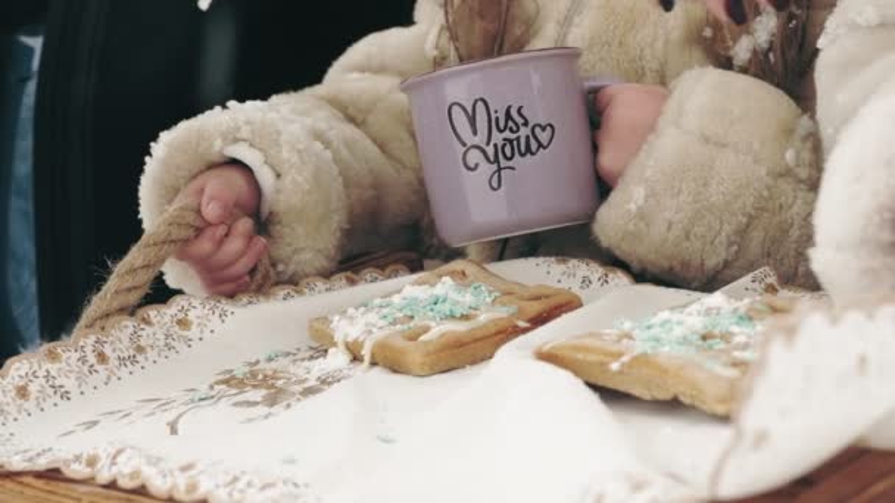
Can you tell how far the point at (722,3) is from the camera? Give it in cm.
roughly 73.3 centimetres

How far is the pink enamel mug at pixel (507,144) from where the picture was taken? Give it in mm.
roughly 696 millimetres

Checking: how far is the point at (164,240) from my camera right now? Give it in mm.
roughly 698 millimetres

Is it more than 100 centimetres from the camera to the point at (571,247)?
no

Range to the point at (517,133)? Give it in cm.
roughly 69.3 centimetres

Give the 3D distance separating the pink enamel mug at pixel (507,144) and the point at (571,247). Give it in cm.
roughly 12.0 centimetres

